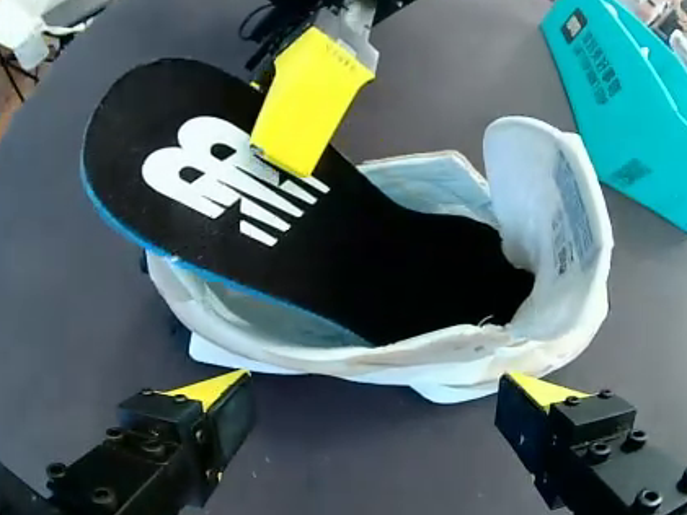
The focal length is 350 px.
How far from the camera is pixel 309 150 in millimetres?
95

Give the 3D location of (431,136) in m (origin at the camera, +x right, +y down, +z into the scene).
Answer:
(0.076, -0.107, 0.281)

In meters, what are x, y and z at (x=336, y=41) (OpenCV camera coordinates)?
(-0.003, -0.064, 0.087)

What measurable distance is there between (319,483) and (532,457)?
0.489 ft

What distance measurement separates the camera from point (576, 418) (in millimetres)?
59

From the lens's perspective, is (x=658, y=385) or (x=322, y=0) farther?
(x=658, y=385)

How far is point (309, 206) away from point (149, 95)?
0.189 ft

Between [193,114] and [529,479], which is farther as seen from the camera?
[529,479]

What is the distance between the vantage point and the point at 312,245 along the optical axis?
0.333 ft

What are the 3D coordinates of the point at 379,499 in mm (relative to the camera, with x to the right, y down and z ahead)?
(19, 154, 179)

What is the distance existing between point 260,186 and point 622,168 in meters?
0.391

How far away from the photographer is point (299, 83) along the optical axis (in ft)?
0.287

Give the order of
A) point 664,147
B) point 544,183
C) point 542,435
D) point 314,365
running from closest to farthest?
point 542,435, point 544,183, point 314,365, point 664,147

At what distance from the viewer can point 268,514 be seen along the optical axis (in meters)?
0.164

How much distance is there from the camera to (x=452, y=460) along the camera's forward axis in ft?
0.636

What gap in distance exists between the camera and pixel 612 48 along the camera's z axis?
267 millimetres

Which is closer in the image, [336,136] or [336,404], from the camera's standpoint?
[336,404]

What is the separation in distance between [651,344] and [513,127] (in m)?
0.353

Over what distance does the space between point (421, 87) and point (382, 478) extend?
0.334 meters

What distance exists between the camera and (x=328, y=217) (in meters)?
0.107

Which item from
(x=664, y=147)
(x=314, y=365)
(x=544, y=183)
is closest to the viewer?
(x=544, y=183)

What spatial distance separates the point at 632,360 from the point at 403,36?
434mm

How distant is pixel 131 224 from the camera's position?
68 millimetres
